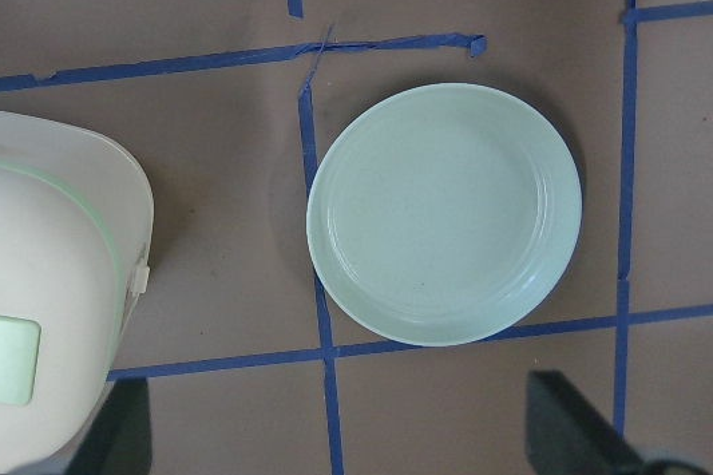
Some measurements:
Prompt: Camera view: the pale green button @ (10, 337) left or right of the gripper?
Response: Left.

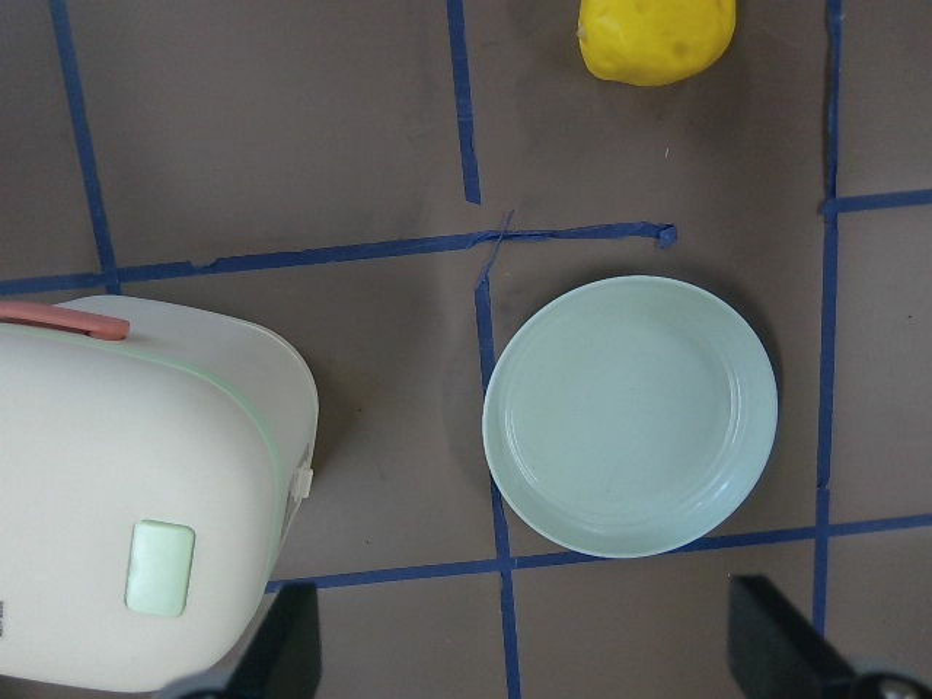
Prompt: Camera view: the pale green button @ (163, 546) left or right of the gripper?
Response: Left.

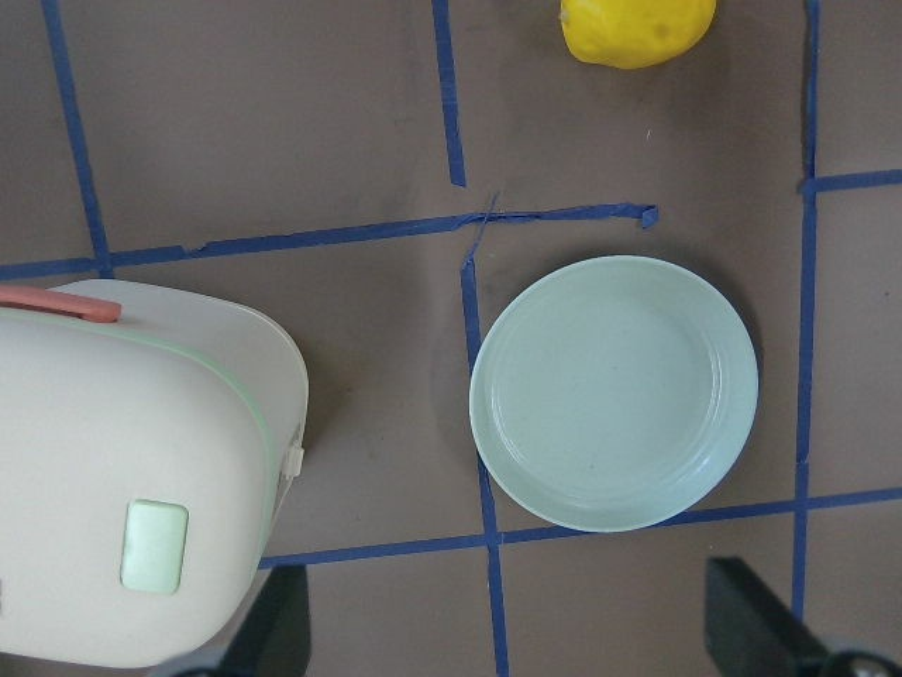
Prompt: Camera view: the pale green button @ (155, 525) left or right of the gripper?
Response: Left.

